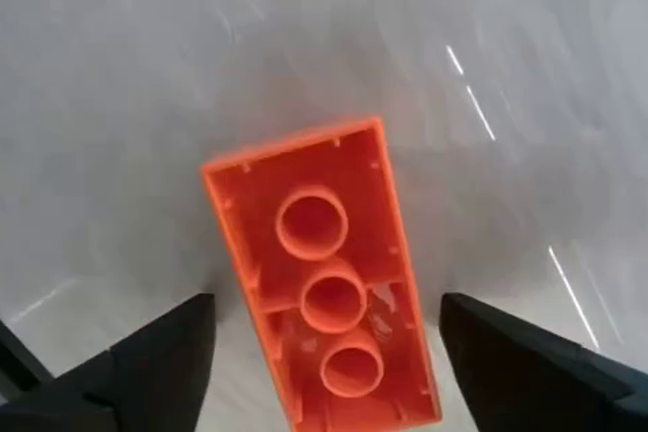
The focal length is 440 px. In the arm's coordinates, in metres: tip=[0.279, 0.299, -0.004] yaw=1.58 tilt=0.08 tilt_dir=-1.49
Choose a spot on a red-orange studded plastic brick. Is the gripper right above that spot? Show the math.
Red-orange studded plastic brick: at (324, 283)
Where the gripper would land: (341, 315)
Error right in the image ≈ -0.005 m
Error up in the image ≈ 0.013 m
Image right, in the arm's axes = (cos(yaw), sin(yaw)) = (cos(1.58), sin(1.58)) = (-0.009, 1.000)
Image up, in the arm's axes = (-sin(yaw), cos(yaw)) = (-1.000, -0.009)
Move = error right × image right + error up × image up = -0.005 × (-0.009, 1.000) + 0.013 × (-1.000, -0.009) = (-0.013, -0.005) m
Target = tip + move = (0.279, 0.299) + (-0.013, -0.005) = (0.266, 0.294) m
Distance to move = √((-0.013)² + (-0.005)²) = 0.014 m
Lined up (within 0.02 m)? 0.014 < 0.02, so yes
